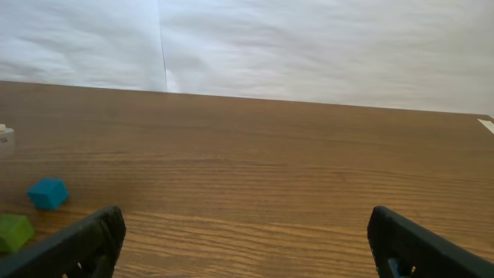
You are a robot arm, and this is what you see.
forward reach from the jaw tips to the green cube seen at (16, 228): 4.2 inches
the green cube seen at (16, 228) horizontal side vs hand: left
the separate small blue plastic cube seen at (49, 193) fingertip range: 12.4 inches
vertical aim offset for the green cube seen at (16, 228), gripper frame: 4.9 inches down
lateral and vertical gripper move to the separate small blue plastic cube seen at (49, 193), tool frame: 9.5 inches left; 4.9 inches down
